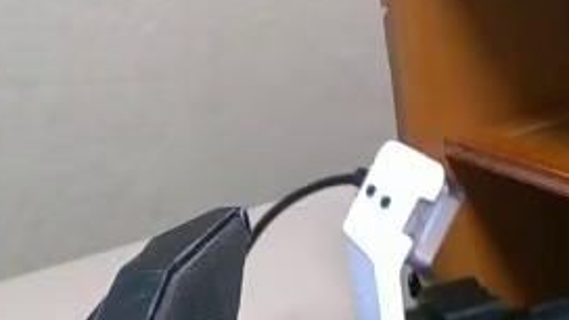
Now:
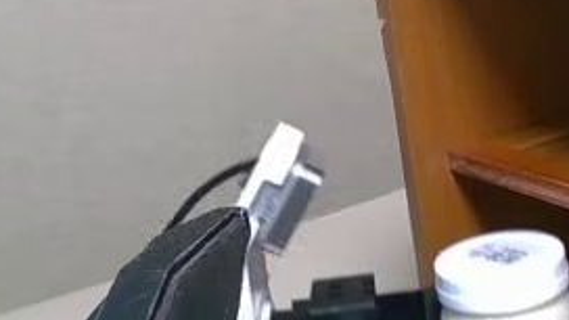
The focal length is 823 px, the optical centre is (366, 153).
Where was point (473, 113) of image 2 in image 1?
[466, 101]
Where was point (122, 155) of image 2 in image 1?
[97, 130]
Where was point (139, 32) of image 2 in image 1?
[117, 6]
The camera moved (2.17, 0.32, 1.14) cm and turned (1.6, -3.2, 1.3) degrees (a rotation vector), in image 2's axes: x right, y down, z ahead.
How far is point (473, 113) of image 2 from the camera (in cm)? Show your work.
Match in image 1: (466, 101)
Lens distortion: small
Without the rotation = (466, 101) rotated by (-1.6, 3.2, -1.3) degrees = (512, 121)
Shift in x = 512 − 473 = 39 px
Pixels from centre = 512 − 366 = 146 px
Depth = (focal length × move right − pixels from centre × move ahead) ÷ shift = (823 × 2.17 − 146 × 1.14) ÷ 39 = (1785.91 − 166.44) ÷ 39 = 1619.47 ÷ 39 = 41.5 cm
